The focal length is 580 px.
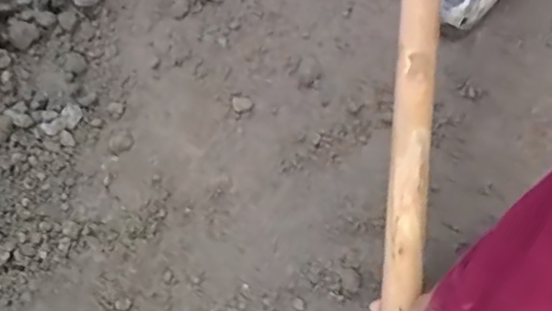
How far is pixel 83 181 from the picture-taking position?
0.837 m

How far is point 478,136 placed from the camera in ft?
2.868

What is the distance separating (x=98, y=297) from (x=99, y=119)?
11.44 inches

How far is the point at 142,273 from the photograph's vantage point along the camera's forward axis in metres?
0.780

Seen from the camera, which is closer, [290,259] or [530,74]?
[290,259]

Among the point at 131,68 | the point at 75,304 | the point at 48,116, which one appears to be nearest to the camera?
the point at 75,304

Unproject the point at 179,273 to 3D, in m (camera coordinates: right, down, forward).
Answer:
(-0.135, 0.164, 0.786)

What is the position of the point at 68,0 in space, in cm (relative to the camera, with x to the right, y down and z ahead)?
(-37.4, -28.0, 100.6)

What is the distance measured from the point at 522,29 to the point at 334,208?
1.410ft

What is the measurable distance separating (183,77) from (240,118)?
128 millimetres

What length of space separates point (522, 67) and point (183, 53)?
20.91 inches

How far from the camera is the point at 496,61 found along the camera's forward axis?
939mm

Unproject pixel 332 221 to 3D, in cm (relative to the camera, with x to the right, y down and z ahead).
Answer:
(7.6, 9.2, 81.6)

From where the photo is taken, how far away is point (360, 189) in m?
0.841

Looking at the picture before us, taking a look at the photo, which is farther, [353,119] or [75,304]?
[353,119]

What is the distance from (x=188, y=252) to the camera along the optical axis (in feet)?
2.631

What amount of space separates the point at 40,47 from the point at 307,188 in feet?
1.668

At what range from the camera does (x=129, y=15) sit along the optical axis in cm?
101.9

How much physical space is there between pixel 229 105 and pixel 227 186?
14.1cm

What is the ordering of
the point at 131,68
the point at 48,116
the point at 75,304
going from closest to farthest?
the point at 75,304, the point at 48,116, the point at 131,68

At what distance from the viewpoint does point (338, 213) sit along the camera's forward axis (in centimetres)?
82.1

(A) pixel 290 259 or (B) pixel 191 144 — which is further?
(B) pixel 191 144

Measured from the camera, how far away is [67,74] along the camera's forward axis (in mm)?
929
